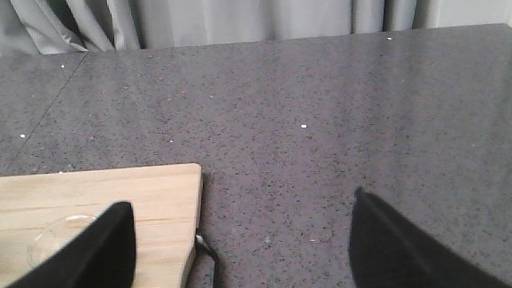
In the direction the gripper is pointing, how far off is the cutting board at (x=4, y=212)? 24.3 cm
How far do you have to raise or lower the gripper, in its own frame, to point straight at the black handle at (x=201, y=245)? down: 15.8 cm
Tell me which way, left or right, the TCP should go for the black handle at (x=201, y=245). left
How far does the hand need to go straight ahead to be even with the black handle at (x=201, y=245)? 19.6 cm
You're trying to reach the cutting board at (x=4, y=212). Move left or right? left
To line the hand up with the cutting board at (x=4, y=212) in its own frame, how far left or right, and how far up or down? left: 21.5 cm and down: 15.5 cm
